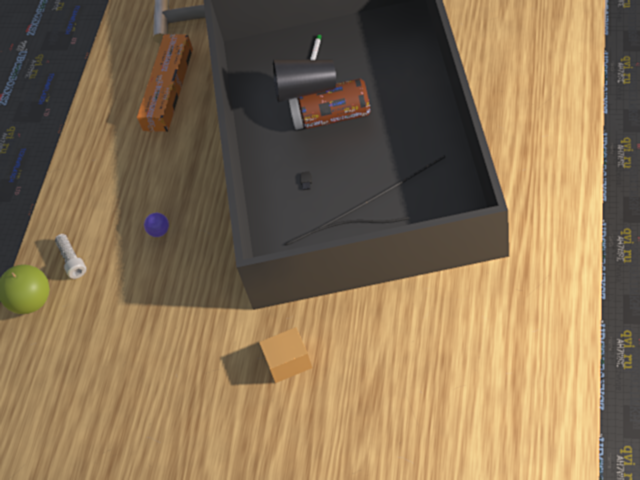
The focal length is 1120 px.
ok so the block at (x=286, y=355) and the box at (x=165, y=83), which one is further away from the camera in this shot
The box lies farther out.

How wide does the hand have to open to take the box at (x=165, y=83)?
About 0.06 m, judging by the image.

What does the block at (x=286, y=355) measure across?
Roughly 0.06 m.

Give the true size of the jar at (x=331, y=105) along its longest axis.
Around 0.13 m long.

